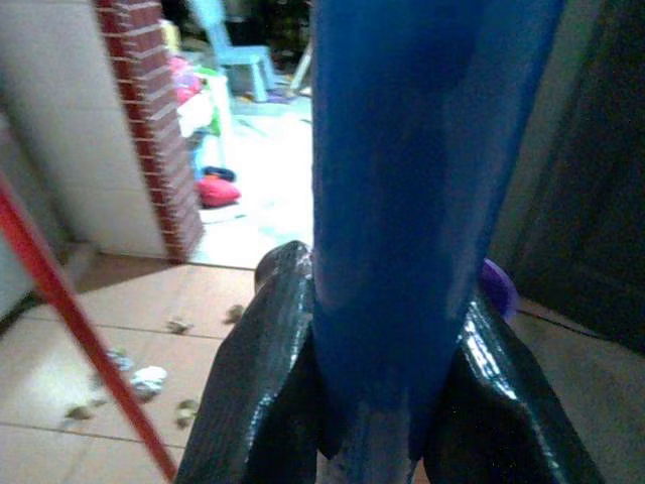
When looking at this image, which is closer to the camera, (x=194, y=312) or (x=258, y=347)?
(x=258, y=347)

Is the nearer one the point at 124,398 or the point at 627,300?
the point at 124,398

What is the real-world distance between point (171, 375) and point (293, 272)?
994mm

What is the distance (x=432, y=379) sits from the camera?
6.0 cm

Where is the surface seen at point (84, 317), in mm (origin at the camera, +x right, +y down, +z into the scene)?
(-232, 78, 396)

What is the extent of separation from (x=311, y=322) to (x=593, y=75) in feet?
3.333

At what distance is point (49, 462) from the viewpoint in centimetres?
81.5

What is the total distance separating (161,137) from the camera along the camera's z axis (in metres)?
1.074

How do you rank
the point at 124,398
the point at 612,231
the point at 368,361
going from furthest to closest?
the point at 612,231
the point at 124,398
the point at 368,361

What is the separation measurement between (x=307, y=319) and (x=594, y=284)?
3.701 feet

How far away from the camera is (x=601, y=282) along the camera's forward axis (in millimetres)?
962

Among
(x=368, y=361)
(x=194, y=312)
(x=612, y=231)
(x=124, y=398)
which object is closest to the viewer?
(x=368, y=361)

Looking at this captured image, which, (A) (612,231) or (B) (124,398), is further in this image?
(A) (612,231)

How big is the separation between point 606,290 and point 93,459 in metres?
1.188

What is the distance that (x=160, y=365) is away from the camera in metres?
0.971

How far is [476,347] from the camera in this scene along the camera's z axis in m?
0.061

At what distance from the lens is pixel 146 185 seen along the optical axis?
1.127 meters

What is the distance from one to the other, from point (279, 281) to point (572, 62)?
39.95 inches

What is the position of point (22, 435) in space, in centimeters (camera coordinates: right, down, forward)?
(-62.9, 41.5, 85.4)

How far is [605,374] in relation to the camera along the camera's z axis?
919 millimetres

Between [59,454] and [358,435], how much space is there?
1018mm

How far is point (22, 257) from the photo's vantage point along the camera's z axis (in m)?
0.336

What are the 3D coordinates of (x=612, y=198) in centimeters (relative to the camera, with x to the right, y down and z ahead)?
(63.4, -8.5, 88.5)
